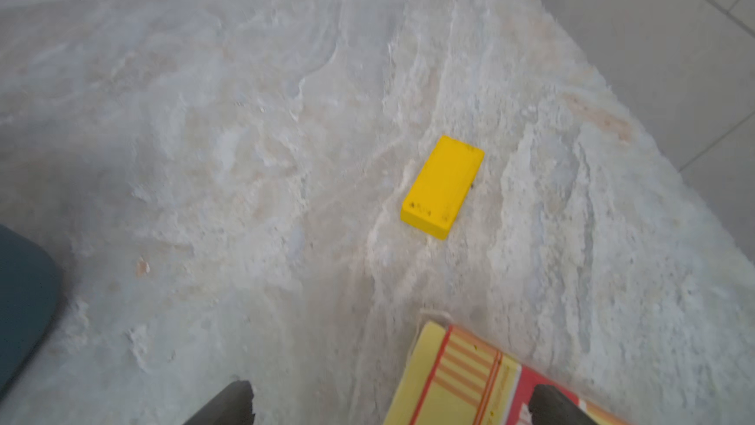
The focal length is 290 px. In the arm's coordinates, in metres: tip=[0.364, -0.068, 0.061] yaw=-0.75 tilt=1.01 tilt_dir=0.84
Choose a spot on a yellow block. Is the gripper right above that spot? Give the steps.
Yellow block: at (441, 185)
Going straight down, the gripper lands at: (393, 400)
Offset right in the picture ≈ 0.028 m
Offset up in the picture ≈ 0.107 m
Picture right, in the arm's axes = (cos(yaw), sin(yaw)) = (cos(-0.75), sin(-0.75)) = (0.732, -0.682)
Picture up, in the arm's axes = (-sin(yaw), cos(yaw)) = (0.682, 0.732)
Move = offset right * picture right + offset up * picture up = 0.028 * (0.732, -0.682) + 0.107 * (0.682, 0.732) = (0.093, 0.059) m
Goal = tip + move = (0.364, -0.068) + (0.093, 0.059) = (0.457, -0.009) m
Distance to move = sqrt(0.093^2 + 0.059^2) = 0.110 m
Lined up (within 0.02 m)? 0.110 >= 0.02, so no
